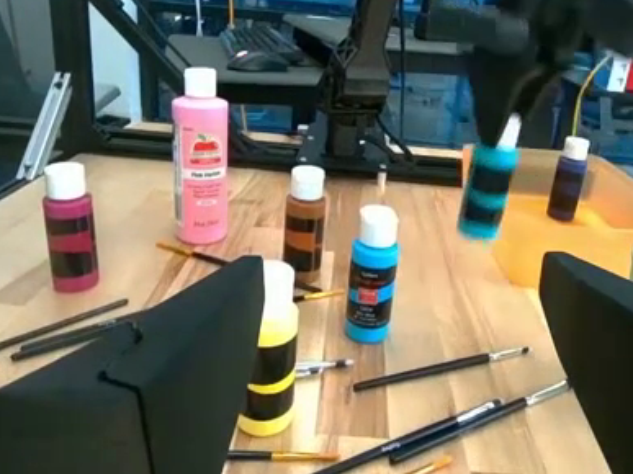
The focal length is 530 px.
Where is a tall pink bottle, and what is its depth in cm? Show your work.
Position in the image: (200, 108)
Opposite edges: (200, 67), (200, 244)
Size in pixels = 244 − 67 = 177 px
Real size ≈ 16.5 cm
Distance from the camera = focal length × real size ÷ size in pixels = 530 × 16.5 ÷ 177 = 49.4 cm
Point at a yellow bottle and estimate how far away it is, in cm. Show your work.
Position in the image: (265, 417)
Opposite edges: (262, 435), (290, 267)
Size in pixels = √((290 − 262)² + (435 − 267)²) = 170 px
Real size ≈ 9.8 cm
Distance from the camera = focal length × real size ÷ size in pixels = 530 × 9.8 ÷ 170 = 30.6 cm
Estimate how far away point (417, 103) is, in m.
3.488
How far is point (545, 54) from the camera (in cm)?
36.3
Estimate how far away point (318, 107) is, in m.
0.719
